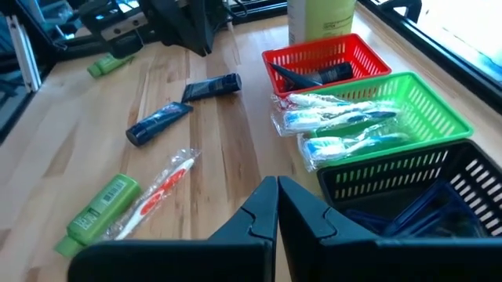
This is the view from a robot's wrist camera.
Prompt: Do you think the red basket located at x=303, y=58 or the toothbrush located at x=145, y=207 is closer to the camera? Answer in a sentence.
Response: Between the red basket located at x=303, y=58 and the toothbrush located at x=145, y=207, the one that comes first in depth is the toothbrush.

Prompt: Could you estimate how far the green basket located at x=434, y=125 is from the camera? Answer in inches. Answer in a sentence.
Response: Along the camera's viewing axis, the green basket located at x=434, y=125 is 11.2 inches out.

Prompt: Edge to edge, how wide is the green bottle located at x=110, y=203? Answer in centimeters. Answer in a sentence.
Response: A gripper closing on the green bottle located at x=110, y=203 needs an opening of about 3.3 centimeters.

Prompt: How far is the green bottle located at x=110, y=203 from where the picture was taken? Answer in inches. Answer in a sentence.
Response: The distance between the lens and the green bottle located at x=110, y=203 is 11.2 inches.

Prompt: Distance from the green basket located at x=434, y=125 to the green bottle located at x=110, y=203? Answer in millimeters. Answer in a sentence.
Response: distance from the green bottle located at x=110, y=203 to the green basket located at x=434, y=125 is roughly 374 millimeters

